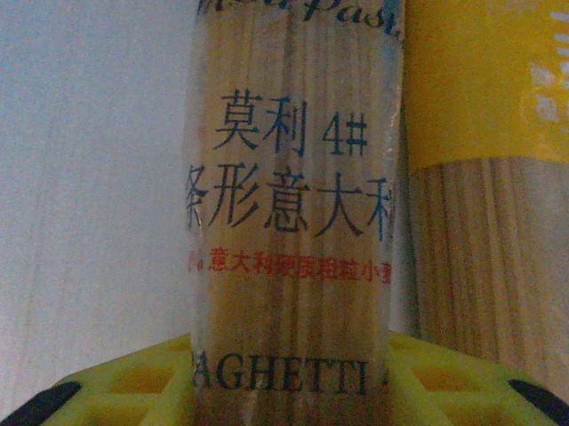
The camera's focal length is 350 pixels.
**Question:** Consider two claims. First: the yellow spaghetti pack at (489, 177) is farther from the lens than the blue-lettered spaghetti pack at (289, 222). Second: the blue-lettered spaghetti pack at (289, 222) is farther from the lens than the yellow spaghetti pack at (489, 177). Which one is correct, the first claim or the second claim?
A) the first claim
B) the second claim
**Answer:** A)

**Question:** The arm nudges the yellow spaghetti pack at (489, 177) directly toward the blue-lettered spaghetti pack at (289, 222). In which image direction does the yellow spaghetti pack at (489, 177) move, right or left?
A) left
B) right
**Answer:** A)

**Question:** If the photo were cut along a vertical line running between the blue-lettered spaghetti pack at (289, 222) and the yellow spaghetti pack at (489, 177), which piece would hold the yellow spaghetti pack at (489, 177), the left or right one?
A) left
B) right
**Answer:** B)

